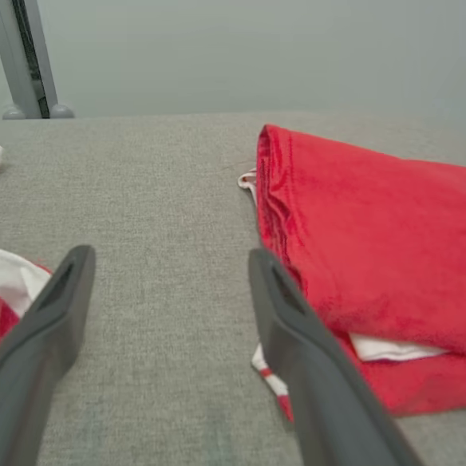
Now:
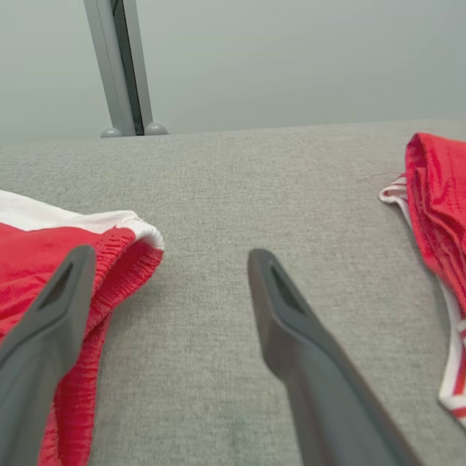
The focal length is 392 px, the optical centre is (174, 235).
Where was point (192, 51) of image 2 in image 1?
[94, 32]
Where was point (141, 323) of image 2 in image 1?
out of view
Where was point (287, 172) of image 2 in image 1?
[162, 159]
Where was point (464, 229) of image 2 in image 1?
[290, 212]
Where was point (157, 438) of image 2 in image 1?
out of view
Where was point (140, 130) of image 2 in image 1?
[45, 112]
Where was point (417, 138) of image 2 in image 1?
[265, 129]
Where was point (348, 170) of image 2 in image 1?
[217, 157]
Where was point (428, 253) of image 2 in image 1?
[266, 234]
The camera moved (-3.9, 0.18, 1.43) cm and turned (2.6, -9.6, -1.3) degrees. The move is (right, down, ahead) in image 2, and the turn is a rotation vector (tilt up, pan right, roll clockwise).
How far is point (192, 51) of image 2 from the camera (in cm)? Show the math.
Match in image 1: (94, 32)
Lens distortion: small
Without the rotation = (94, 32) rotated by (-2.6, 9.6, 1.3) degrees = (166, 57)
Disparity in x = 166 - 192 = -26 px
Pixels from centre = 166 - 174 = -8 px
Depth = (focal length * move right - pixels from centre * move ahead) / disparity = (392 * (-3.9) - (-8) * 1.43) / (-26) = (-1528.8 - (-11.44)) / (-26) = -1517.36 / (-26) = 58.4 cm
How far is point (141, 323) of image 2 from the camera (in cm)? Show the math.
Match in image 1: out of view, so can't triangulate
Estimated depth ≈ 18.1 cm
